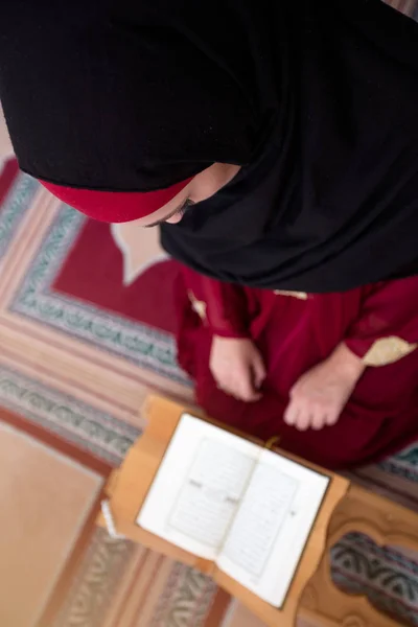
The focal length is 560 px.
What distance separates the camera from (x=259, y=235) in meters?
0.63

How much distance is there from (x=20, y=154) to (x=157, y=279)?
31.0 inches

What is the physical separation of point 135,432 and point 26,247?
54 centimetres

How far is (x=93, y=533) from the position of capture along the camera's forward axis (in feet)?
3.56

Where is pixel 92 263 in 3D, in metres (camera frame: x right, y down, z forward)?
(-0.27, -0.11, 1.28)

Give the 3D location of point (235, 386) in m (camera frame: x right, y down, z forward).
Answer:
(0.04, 0.12, 0.92)

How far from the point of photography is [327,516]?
74cm

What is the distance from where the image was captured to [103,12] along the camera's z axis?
0.37 m

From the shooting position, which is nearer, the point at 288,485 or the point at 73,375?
the point at 288,485

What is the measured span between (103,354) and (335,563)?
61 centimetres

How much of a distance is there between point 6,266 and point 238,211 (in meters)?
0.92

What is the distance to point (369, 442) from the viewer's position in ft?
3.04

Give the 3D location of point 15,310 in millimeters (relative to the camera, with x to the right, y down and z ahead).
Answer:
(-448, -6, 1292)

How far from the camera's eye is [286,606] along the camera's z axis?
73 cm

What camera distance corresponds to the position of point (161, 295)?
1216mm

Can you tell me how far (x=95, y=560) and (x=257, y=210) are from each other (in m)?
0.80

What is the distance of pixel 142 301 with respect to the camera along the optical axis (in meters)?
1.22

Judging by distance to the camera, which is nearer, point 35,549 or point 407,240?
point 407,240

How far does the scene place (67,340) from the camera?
1.24 metres

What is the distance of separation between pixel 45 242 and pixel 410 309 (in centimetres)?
89

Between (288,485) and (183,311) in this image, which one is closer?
(288,485)

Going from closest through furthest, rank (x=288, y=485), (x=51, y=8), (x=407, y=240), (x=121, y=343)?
(x=51, y=8) → (x=407, y=240) → (x=288, y=485) → (x=121, y=343)

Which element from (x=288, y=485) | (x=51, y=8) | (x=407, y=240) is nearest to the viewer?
(x=51, y=8)
